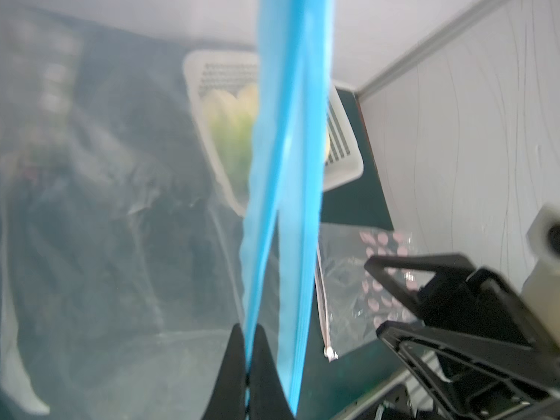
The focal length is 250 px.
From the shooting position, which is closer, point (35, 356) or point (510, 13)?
point (35, 356)

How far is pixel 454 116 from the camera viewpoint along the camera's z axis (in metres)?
0.703

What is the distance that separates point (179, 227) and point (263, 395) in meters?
0.370

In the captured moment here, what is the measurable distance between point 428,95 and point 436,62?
3.12 inches

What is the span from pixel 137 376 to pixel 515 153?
0.837 metres

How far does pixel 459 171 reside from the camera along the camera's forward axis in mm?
704

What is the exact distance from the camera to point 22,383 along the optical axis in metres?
0.255

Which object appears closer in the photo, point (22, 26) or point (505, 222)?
point (22, 26)

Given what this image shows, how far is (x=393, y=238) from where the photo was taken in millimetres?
710

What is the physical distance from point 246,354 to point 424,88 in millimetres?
862

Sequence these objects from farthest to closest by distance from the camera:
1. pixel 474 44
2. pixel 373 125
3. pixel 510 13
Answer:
pixel 373 125
pixel 474 44
pixel 510 13

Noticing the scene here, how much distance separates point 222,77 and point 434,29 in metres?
0.587

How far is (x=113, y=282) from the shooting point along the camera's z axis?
1.070 feet

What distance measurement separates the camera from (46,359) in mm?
270

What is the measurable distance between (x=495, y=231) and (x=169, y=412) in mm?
758

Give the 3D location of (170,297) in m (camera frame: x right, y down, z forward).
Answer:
(-0.169, 0.124, 0.368)

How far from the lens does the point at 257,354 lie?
7.8 cm

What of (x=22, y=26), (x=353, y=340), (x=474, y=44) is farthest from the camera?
(x=474, y=44)

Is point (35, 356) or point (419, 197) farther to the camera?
point (419, 197)

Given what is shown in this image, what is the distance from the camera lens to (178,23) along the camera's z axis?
1.453ft

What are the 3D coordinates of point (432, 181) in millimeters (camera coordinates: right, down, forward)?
(412, -78, 753)

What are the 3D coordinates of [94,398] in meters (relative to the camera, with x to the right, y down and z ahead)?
(-0.232, 0.220, 0.291)

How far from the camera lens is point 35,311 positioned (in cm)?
27.1
